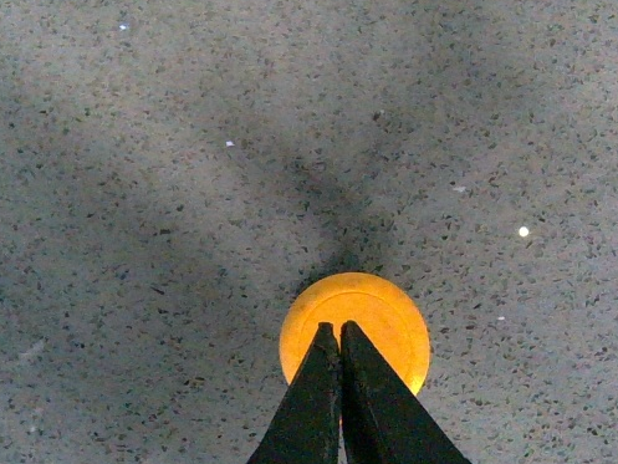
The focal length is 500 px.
In three-dimensional space, how far apart are pixel 455,280 and pixel 226,307?
A. 5.0 inches
B. 10.5 inches
C. 7.3 inches
D. 3.5 inches
D

What's the z-distance of pixel 36,363 from the camera?
A. 4.7 inches
B. 7.6 inches
C. 12.3 inches
D. 19.9 inches
B

Determine whether pixel 226,307 is positioned at a distance of less than 20 inches from the camera.
A. No
B. Yes
B

Check whether the distance from the camera to pixel 455,280 is below 3 inches.
A. Yes
B. No
B

